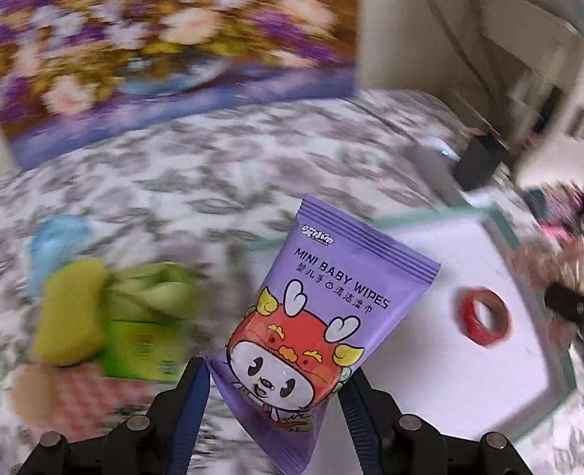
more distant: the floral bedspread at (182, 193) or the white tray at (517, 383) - the floral bedspread
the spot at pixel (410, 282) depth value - 4 in
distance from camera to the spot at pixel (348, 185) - 14 in
